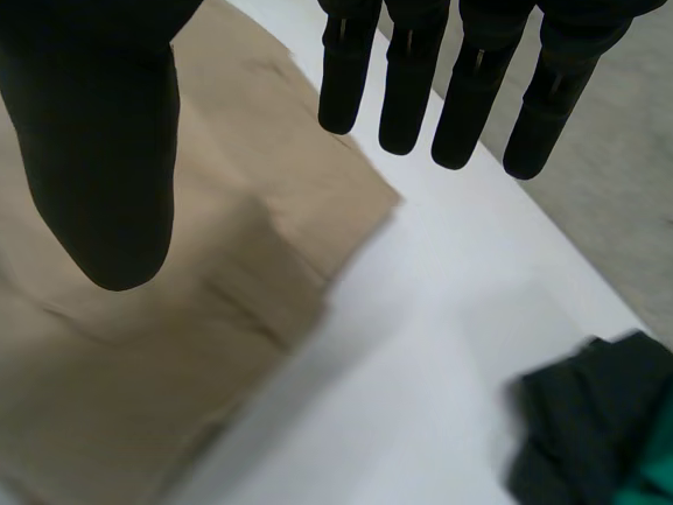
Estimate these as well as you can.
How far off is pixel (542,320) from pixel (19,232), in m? 0.437
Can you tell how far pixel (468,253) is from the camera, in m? 0.449
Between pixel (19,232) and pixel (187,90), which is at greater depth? pixel (187,90)
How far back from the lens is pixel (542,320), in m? 0.457
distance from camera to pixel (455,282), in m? 0.408
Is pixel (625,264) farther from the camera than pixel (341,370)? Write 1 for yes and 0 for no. 1
